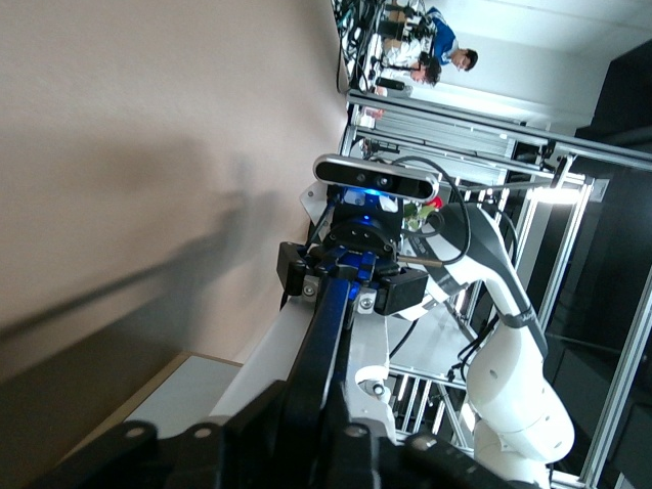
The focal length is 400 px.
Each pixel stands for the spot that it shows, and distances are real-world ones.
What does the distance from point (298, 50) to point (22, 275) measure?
0.523 meters

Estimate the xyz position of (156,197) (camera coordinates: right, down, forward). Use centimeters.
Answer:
(-12.6, -3.4, 29.5)

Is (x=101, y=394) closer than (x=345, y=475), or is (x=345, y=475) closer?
(x=345, y=475)

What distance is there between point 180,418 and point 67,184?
0.651ft

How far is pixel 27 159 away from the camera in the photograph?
179 millimetres

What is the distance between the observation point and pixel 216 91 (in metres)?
0.356

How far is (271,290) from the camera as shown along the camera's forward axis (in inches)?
32.46

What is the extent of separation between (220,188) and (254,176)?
0.111 metres

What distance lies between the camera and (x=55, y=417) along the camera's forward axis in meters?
0.237

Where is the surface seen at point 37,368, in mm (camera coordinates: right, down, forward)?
(-156, 67, 213)

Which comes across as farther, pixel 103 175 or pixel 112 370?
pixel 112 370

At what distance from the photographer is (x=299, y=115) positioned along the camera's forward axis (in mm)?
708

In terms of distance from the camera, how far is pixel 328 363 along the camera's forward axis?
0.151m

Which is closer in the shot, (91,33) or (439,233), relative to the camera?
(91,33)

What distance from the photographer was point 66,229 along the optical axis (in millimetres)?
212

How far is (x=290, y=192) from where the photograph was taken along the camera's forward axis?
0.779m

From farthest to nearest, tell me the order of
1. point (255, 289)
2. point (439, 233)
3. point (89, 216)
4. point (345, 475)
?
point (255, 289), point (439, 233), point (89, 216), point (345, 475)

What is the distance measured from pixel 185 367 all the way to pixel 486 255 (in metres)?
0.409

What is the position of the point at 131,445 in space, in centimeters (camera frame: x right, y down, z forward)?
(-5.3, 5.5, 10.7)

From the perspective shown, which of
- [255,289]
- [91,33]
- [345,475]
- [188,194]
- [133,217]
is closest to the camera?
[345,475]

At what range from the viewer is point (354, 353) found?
8.23 inches

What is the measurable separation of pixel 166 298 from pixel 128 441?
0.842 ft

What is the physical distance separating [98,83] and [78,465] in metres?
0.191
